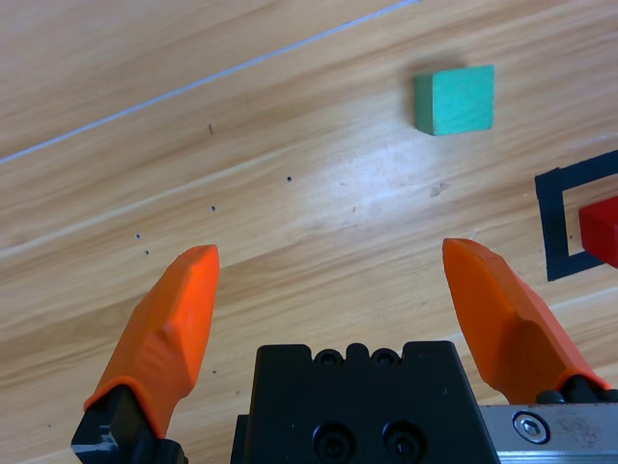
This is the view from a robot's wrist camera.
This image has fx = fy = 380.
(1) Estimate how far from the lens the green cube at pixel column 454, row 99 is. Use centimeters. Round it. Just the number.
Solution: 25
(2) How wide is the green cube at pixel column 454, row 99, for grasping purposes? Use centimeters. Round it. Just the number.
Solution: 5
